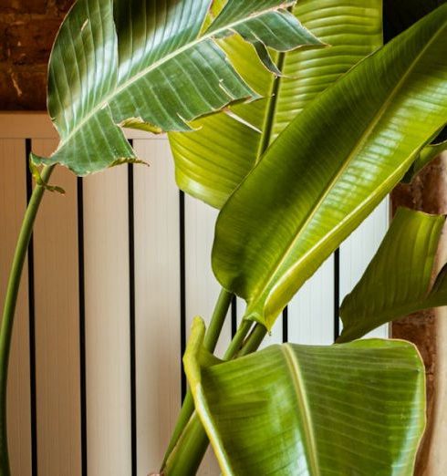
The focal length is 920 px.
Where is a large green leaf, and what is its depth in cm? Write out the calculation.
Position in the image: (312, 407)
Edge pixels: (195, 403), (423, 412)
Span in pixels = sqrt((423 - 195)^2 + (412 - 403)^2) = 228 px
Physical span: about 25.6 cm
Depth = focal length * physical span / span in pixels = 920 * 25.6 / 228 = 103.3 cm
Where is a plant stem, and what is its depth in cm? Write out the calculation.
Position in the image: (208, 346)
Edge pixels: (164, 464), (226, 291)
Span in pixels = sqrt((226 - 164)^2 + (464 - 291)^2) = 184 px
Physical span: about 27.4 cm
Depth = focal length * physical span / span in pixels = 920 * 27.4 / 184 = 137.0 cm
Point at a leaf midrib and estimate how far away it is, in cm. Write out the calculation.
Position in the image: (154, 67)
Edge pixels: (57, 147), (280, 6)
Span in pixels = sqrt((280 - 57)^2 + (147 - 6)^2) = 264 px
Physical span: about 33.7 cm
Depth = focal length * physical span / span in pixels = 920 * 33.7 / 264 = 117.4 cm
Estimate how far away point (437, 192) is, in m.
1.732
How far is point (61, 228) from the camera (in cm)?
171.9
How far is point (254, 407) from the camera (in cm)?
103.3
